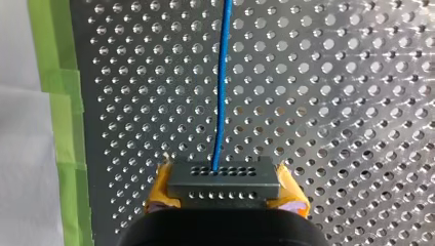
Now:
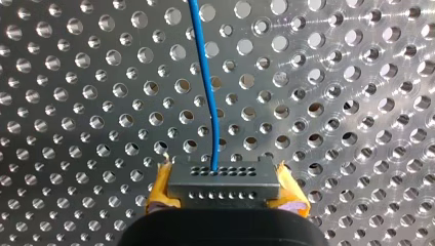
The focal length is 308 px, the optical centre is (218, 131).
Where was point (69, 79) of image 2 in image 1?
[189, 138]
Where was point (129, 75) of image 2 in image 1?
[227, 140]
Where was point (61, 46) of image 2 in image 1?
[188, 119]
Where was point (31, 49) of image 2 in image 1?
[170, 119]
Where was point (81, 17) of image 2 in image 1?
[204, 105]
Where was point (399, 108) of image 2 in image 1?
[397, 178]
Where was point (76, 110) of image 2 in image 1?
[190, 156]
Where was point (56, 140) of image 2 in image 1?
hidden
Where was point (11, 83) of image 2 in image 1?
[154, 137]
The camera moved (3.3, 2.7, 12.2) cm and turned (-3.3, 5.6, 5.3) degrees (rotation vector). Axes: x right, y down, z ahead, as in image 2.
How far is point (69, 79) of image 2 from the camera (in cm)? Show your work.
Match in image 1: (189, 138)
Lens distortion: small
With the camera's turn undone = (189, 138) rotated by (3.3, -5.6, -5.3) degrees = (158, 124)
Parallax in x = 158 − 69 = 89 px
Pixels from centre = 158 − 218 = -60 px
Depth = (focal length × move right − pixels from centre × move ahead) / parallax = (308 × 3.3 − (-60) × 12.2) / 89 = (1016.4 − (-732)) / 89 = 1748.4 / 89 = 19.6 cm
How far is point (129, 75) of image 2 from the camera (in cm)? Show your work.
Match in image 1: (227, 140)
Lens distortion: small
With the camera's turn undone = (227, 140) rotated by (3.3, -5.6, -5.3) degrees = (197, 123)
Parallax in x = 197 − 129 = 68 px
Pixels from centre = 197 − 218 = -21 px
Depth = (focal length × move right − pixels from centre × move ahead) / parallax = (308 × 3.3 − (-21) × 12.2) / 68 = (1016.4 − (-256.2)) / 68 = 1272.6 / 68 = 18.7 cm
